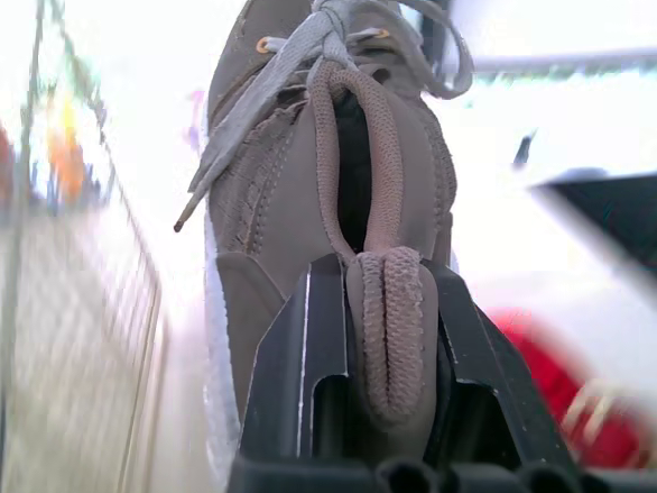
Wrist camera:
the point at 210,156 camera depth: 5.0 in
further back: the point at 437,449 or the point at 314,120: the point at 314,120
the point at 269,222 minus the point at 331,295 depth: 1.4 in
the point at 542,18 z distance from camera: 26.0 in
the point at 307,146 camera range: 4.0 in
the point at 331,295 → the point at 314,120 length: 1.9 in
